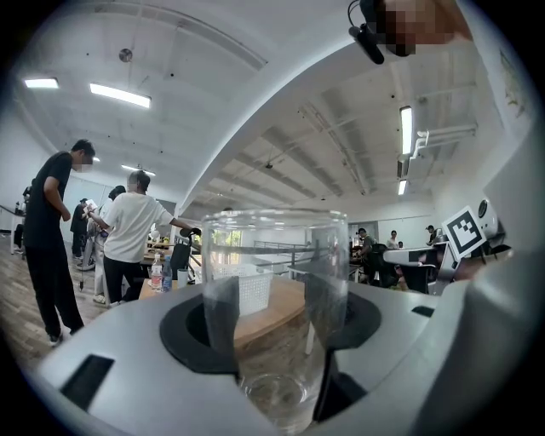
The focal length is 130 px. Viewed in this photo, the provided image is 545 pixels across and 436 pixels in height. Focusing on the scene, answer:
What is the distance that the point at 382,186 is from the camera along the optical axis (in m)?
4.450

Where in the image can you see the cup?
[274, 282]

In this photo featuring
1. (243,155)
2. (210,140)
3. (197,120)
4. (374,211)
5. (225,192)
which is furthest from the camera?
(225,192)

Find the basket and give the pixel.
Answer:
(255, 293)

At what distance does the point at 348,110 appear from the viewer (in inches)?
72.22

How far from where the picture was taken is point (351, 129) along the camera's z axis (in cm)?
222.6

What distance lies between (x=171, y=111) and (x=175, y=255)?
319.2 centimetres

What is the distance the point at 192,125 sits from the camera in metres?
2.533

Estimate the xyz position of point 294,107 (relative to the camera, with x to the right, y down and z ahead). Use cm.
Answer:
(18.4, -86.2, 84.0)

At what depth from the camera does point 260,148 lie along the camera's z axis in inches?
140.09

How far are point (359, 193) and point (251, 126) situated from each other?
20.287 feet

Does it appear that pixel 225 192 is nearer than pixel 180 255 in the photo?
No

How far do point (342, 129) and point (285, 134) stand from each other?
4.416ft

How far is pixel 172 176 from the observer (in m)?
4.632

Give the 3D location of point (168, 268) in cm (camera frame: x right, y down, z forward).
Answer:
(-63.5, 32.9, 63.7)

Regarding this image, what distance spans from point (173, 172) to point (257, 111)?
5.671 m

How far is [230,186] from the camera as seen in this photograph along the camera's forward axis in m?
5.817

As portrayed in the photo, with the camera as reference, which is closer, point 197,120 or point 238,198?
point 197,120

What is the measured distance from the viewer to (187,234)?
1273 millimetres
